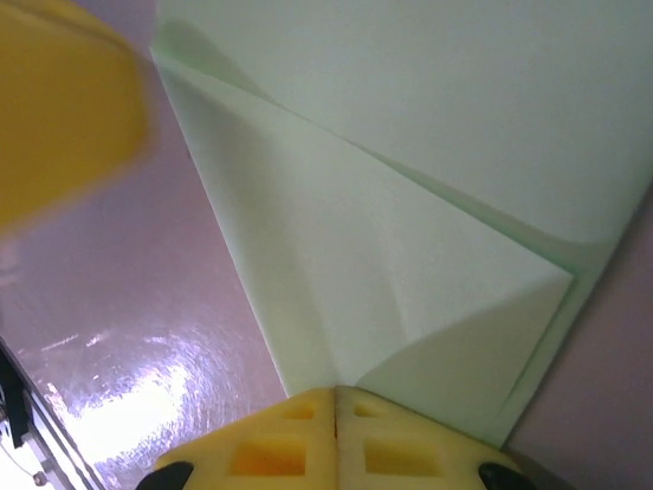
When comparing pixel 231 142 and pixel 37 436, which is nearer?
pixel 231 142

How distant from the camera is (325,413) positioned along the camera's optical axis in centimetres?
7.8

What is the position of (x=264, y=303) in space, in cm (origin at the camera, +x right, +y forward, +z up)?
(-1.4, 10.3, -1.3)

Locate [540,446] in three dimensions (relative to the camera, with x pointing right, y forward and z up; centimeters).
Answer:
(3.2, 6.8, -3.0)

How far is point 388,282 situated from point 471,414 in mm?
25

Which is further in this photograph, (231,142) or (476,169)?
(231,142)

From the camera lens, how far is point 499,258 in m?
0.07

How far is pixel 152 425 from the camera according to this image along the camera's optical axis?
16.7cm

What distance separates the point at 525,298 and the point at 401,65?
0.04 metres

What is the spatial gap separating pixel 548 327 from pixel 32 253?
218 mm

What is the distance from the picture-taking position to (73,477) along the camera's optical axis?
27.0 centimetres

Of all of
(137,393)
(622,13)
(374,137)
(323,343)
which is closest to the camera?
(622,13)

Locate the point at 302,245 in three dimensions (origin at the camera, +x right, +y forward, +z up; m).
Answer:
(-0.005, 0.090, 0.000)

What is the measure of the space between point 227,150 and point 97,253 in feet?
0.28

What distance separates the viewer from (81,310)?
185 mm

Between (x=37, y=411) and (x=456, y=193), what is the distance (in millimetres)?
318

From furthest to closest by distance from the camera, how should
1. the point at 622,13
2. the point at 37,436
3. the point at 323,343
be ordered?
1. the point at 37,436
2. the point at 323,343
3. the point at 622,13

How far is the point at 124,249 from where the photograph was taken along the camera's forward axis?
0.14 meters

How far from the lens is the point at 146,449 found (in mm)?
177

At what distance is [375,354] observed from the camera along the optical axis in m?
0.09

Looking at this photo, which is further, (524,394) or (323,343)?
(323,343)

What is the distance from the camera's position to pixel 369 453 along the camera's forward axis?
0.231 feet

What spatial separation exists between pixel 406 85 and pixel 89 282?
0.15 m
